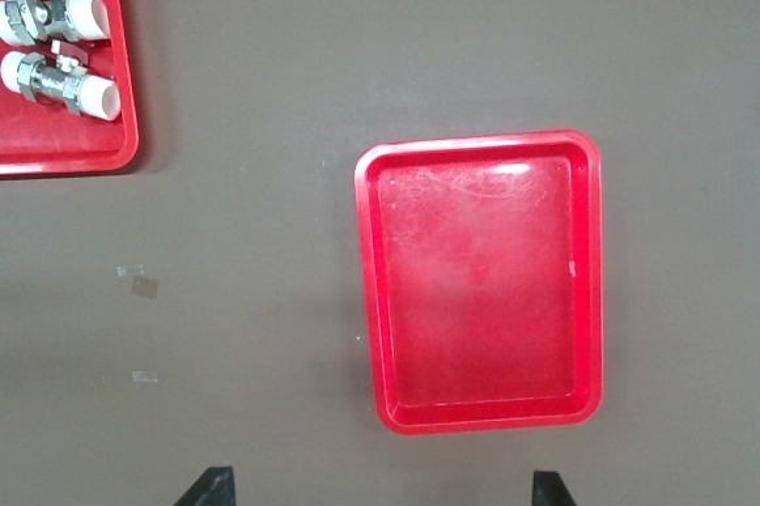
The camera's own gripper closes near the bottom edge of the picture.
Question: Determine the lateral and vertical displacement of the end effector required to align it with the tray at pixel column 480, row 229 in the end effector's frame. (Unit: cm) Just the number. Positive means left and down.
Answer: [-8.2, -8.9]

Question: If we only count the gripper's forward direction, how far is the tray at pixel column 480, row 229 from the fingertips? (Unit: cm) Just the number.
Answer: 42.8

